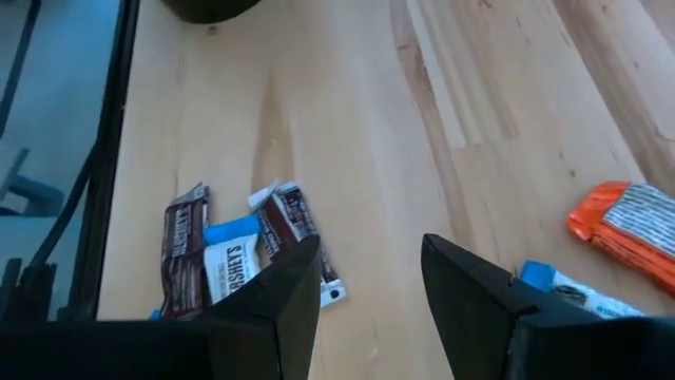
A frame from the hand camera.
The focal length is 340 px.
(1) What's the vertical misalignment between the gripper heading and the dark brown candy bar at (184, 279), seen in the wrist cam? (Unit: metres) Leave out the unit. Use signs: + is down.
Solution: +0.06
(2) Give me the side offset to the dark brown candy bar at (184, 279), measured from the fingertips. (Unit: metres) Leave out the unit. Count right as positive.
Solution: -0.10
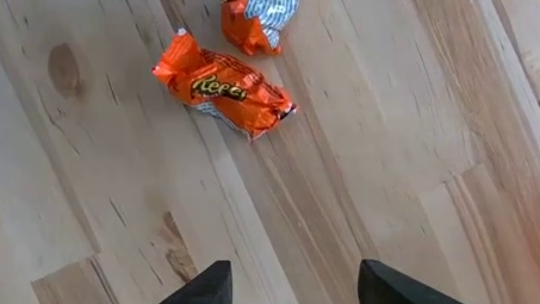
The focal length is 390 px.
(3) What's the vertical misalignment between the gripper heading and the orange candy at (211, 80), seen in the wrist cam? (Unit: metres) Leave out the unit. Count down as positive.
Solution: -0.05
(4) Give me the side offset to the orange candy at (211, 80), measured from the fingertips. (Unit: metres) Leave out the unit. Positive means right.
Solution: -0.04
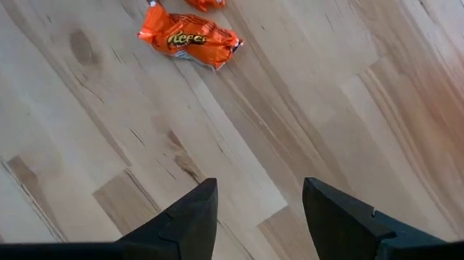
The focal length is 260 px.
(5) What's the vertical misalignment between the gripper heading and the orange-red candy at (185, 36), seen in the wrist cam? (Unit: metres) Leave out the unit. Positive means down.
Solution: -0.06
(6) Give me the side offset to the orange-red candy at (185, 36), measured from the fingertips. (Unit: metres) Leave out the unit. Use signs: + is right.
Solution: -0.05
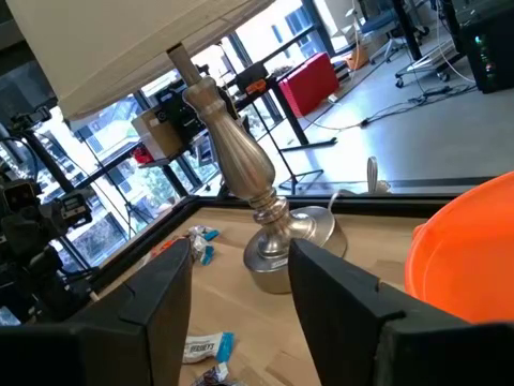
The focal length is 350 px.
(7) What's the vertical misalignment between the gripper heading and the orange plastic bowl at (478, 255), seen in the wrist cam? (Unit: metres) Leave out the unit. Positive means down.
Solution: +0.05
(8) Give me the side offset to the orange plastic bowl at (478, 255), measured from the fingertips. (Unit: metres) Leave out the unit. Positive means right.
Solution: +0.14
